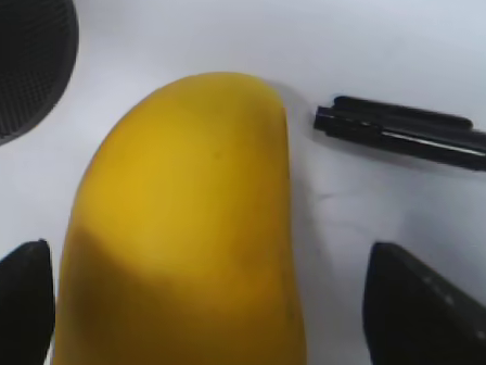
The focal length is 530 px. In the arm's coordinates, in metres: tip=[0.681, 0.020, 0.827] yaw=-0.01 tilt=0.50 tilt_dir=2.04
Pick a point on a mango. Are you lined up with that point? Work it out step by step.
Mango: pixel (183, 256)
Where the gripper would land: (206, 296)
Error right in the image: about 0.001 m
Error up in the image: about 0.012 m
Image right, in the arm's axes = (cos(yaw), sin(yaw)) = (cos(-0.01), sin(-0.01)) = (1.000, -0.010)
Image up, in the arm's axes = (-sin(yaw), cos(yaw)) = (0.010, 1.000)
Move = error right * image right + error up * image up = 0.001 * (1.000, -0.010) + 0.012 * (0.010, 1.000) = (0.001, 0.012) m
New position = tip + move = (0.681, 0.020) + (0.001, 0.012) = (0.682, 0.032) m
Length of the move = sqrt(0.001^2 + 0.012^2) = 0.012 m
Lined up (within 0.02 m)? 0.012 < 0.02, so yes
